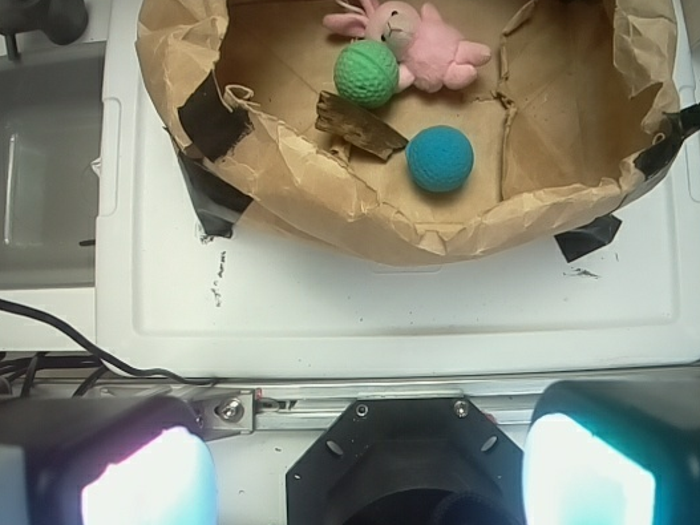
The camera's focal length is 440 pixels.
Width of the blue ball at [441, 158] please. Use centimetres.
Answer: Roughly 3.9cm.
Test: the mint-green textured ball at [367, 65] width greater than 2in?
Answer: No.
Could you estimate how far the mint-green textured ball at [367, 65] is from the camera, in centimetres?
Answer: Roughly 24.7cm.
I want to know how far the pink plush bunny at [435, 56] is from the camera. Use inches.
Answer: Roughly 10.3in.
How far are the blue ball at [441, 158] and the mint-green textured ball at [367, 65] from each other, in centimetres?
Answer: Roughly 6.8cm.
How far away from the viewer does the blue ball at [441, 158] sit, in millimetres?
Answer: Roughly 250mm.
